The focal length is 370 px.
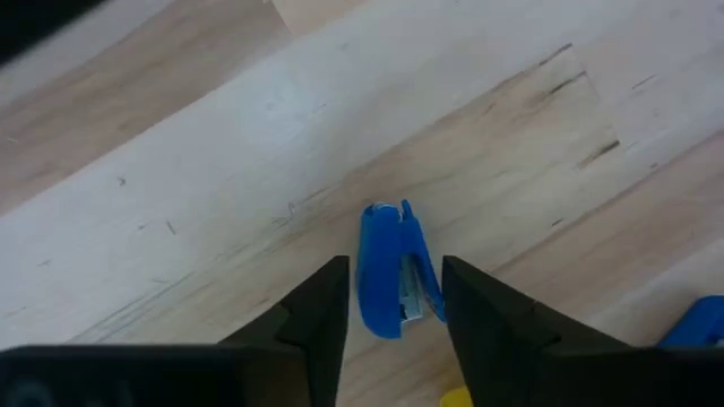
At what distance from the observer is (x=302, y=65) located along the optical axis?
4.46 inches

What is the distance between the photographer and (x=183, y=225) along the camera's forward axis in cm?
11.5

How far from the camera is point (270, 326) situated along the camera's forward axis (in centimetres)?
6.4

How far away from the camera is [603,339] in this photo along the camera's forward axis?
60 mm

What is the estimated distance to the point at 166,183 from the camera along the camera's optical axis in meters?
0.114

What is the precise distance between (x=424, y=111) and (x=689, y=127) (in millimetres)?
93

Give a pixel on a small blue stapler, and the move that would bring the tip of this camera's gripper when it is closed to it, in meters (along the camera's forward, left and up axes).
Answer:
(388,270), offset (-0.001, 0.003, 0.000)

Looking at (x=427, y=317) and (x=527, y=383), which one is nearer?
(x=527, y=383)

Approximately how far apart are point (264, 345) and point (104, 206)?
0.089 meters

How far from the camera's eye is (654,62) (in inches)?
4.77

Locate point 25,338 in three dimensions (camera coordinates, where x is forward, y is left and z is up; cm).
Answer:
(11.5, 10.8, -4.2)

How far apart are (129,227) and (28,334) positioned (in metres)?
0.047

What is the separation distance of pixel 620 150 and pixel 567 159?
19 millimetres

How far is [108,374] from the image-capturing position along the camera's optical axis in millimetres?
35

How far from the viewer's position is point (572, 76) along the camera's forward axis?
0.120m

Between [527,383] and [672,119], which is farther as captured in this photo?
[672,119]

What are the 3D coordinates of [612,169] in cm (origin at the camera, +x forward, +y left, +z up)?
(12.4, -8.5, 1.3)

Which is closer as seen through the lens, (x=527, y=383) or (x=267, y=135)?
(x=527, y=383)
